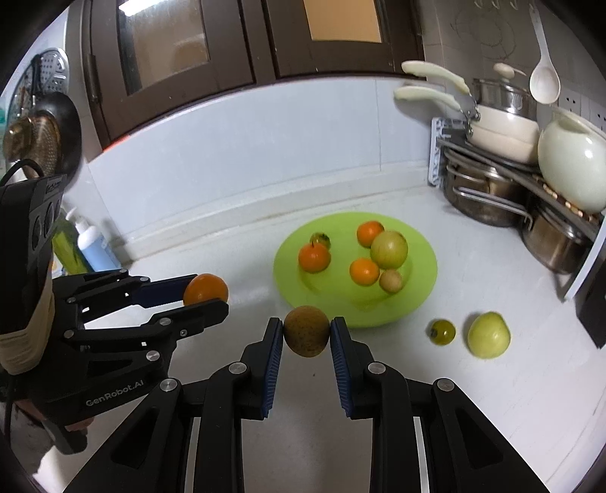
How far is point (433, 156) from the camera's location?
412mm

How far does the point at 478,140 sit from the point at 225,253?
1.641 ft

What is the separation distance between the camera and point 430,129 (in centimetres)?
40.4

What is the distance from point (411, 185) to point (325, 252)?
317 mm

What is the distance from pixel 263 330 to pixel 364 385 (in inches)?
8.00

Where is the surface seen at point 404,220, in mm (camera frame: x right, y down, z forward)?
(173, -70, 382)

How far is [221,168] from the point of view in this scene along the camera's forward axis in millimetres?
380

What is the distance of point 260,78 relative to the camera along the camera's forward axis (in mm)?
340

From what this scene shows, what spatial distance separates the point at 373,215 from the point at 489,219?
232 mm

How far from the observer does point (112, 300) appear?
119mm

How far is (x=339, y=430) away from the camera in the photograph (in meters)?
0.164

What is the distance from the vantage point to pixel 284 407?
189 mm

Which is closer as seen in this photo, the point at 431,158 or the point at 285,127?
the point at 285,127

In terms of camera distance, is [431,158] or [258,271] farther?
[431,158]

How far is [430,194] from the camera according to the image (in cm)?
44.7

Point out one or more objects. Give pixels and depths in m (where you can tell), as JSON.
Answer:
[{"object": "green apple", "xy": [489, 335], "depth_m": 0.164}, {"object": "brown round fruit", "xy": [307, 331], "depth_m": 0.113}, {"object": "plate", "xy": [420, 292], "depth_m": 0.243}, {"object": "soap bottle", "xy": [93, 243]}, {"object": "small dark green fruit", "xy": [442, 333], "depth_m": 0.197}]

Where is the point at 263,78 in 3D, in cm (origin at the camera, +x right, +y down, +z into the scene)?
(-8.2, -34.8, 34.1)

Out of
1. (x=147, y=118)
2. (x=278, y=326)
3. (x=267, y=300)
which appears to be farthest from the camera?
(x=147, y=118)
